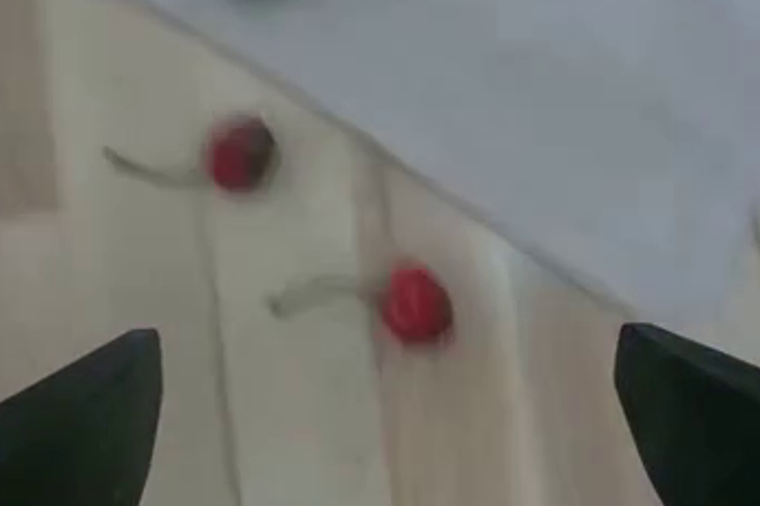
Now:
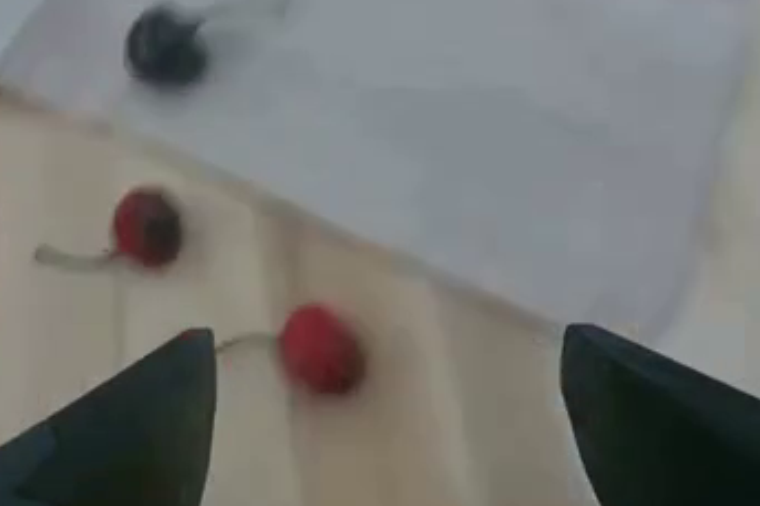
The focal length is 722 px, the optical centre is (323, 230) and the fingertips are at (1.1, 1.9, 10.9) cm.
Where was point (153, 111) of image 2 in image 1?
[235, 12]
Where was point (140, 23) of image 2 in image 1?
out of view
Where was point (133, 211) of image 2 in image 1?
[229, 142]
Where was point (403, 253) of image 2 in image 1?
[486, 212]
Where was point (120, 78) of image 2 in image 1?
out of view
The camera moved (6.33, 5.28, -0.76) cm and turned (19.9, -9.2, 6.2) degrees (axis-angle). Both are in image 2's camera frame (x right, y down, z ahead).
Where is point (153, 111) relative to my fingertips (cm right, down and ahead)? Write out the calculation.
Match in image 1: (235, 12)
Lens distortion: small
With the camera's turn undone = (235, 12) rotated by (-19.9, 9.2, -6.2) degrees = (345, 274)
Shift in x = 345 - 153 = 192 px
Pixels from centre = 345 - 323 = 22 px
Depth = (focal length × move right - pixels from centre × move ahead) / shift = (722 × 6.33 - 22 × (-0.76)) / 192 = (4570.26 - (-16.72)) / 192 = 4586.98 / 192 = 23.9 cm
Right of the camera = (x - centre x) × depth / focal length = (153 - 323) × 23.9 / 722 = -5.6 cm
Down from the camera = (y - centre y) × depth / focal length = (111 - 230) × 23.9 / 722 = -3.9 cm
From the fingertips = (right, down, depth) - fingertips = (-5.6, -3.9, 23.9) - (1.1, 1.9, 10.9) = (-6.7, -5.8, 13.0) cm
Between the fingers? no
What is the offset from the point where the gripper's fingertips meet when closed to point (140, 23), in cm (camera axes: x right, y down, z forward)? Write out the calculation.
Match in image 1: out of view, so can't triangulate
Depth by eye ≈ 23.3 cm
Right of the camera = (x - centre x) × depth / focal length = (140 - 323) × 23.3 / 722 = -5.9 cm
Down from the camera = (y - centre y) × depth / focal length = (23 - 230) × 23.3 / 722 = -6.7 cm
From the fingertips = (right, down, depth) - fingertips = (-5.9, -6.7, 23.3) - (1.1, 1.9, 10.9) = (-7.0, -8.6, 12.4) cm
Between the fingers? no
